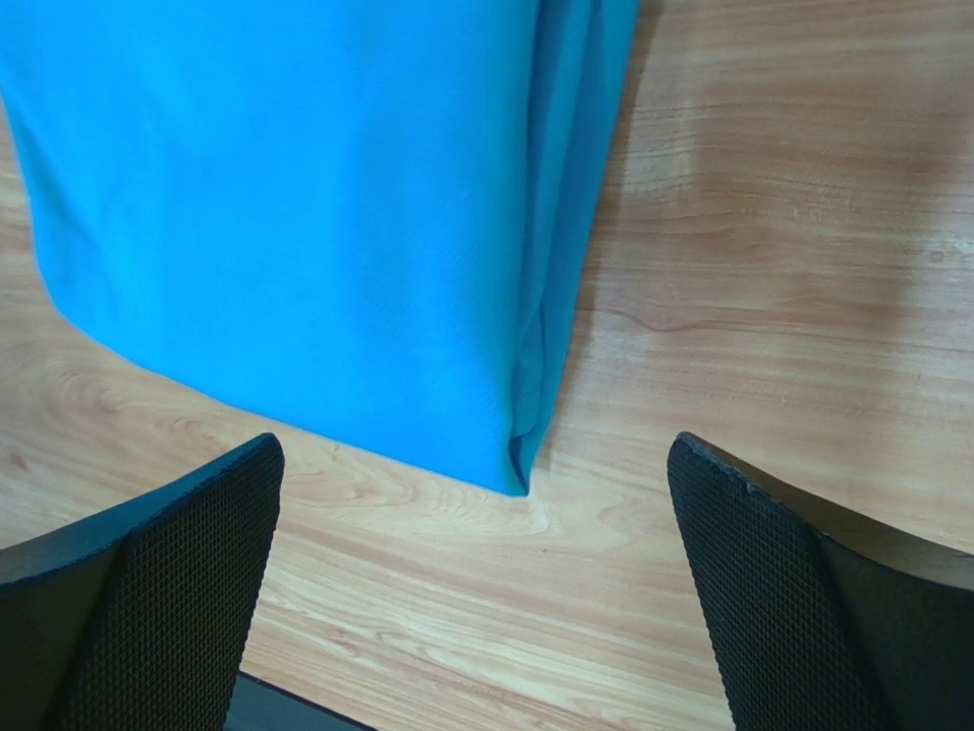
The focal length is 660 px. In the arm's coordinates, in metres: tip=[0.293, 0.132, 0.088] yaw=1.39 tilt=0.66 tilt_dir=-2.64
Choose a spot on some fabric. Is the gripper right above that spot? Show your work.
Fabric: at (311, 165)
Spot straight below the gripper: (571, 348)
Error right in the picture ~ -0.073 m
Error up in the picture ~ 0.055 m
Picture right, in the arm's axes = (cos(yaw), sin(yaw)) = (cos(1.39), sin(1.39)) = (0.180, 0.984)
Picture up, in the arm's axes = (-sin(yaw), cos(yaw)) = (-0.984, 0.180)
Move = error right * picture right + error up * picture up = -0.073 * (0.180, 0.984) + 0.055 * (-0.984, 0.180) = (-0.067, -0.062) m
Target = tip + move = (0.293, 0.132) + (-0.067, -0.062) = (0.226, 0.070) m
Distance to move = sqrt((-0.067)**2 + (-0.062)**2) = 0.091 m
Lined up (within 0.02 m)? 0.091 >= 0.02, so no
